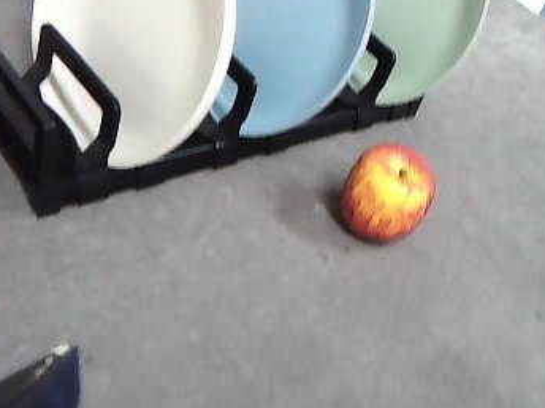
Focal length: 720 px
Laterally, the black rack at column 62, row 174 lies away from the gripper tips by 18 cm left.
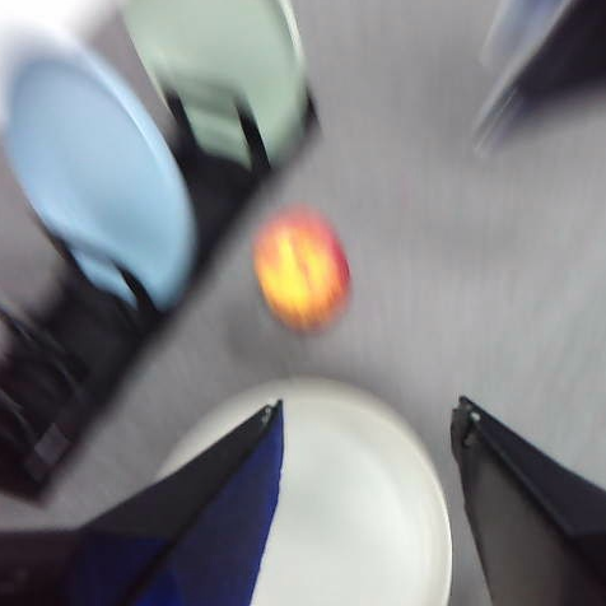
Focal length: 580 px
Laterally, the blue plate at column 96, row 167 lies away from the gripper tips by 22 cm left.
